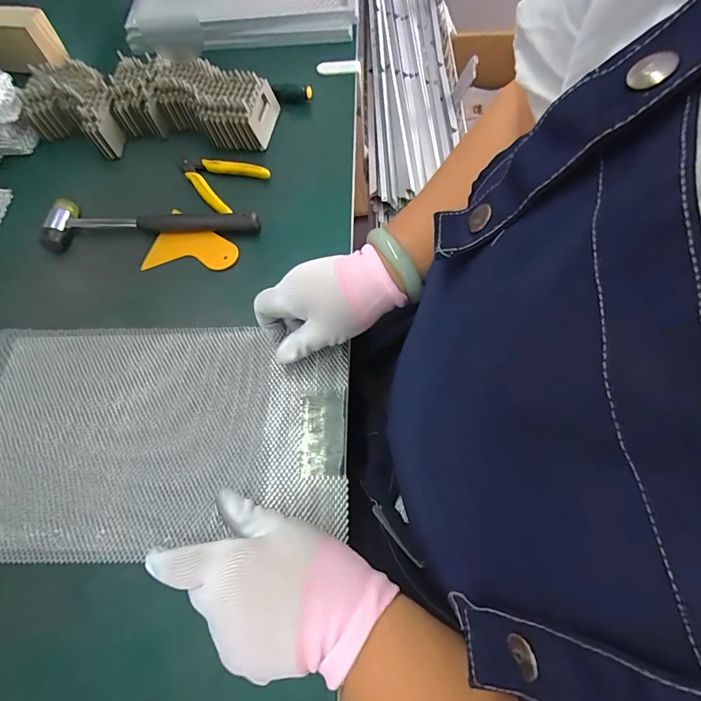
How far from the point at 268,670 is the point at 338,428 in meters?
0.17

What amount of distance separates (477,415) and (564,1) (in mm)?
201

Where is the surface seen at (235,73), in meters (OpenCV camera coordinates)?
(-0.137, -0.330, 0.483)

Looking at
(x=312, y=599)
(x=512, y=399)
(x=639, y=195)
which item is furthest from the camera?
(x=312, y=599)

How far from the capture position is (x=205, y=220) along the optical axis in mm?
442

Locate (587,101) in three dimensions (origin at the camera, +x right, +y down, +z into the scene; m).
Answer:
(0.088, -0.092, 0.150)

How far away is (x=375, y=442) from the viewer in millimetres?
403

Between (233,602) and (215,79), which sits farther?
(215,79)

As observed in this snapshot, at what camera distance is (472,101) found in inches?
38.38

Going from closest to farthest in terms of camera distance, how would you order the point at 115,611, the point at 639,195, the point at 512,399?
the point at 639,195 → the point at 512,399 → the point at 115,611

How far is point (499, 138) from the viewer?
1.063ft

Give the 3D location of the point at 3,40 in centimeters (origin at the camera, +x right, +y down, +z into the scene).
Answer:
(-50.8, -45.4, 59.3)

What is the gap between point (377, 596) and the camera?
0.769 feet

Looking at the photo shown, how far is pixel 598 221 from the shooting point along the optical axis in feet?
0.47

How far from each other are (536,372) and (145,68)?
0.61 meters

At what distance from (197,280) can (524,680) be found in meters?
0.41

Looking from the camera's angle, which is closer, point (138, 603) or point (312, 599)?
point (312, 599)

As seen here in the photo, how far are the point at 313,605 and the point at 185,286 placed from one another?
0.34 metres

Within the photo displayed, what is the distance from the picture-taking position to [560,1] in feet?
0.64

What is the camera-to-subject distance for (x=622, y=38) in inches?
6.36

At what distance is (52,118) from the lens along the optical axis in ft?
1.69

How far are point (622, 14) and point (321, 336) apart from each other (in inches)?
9.88
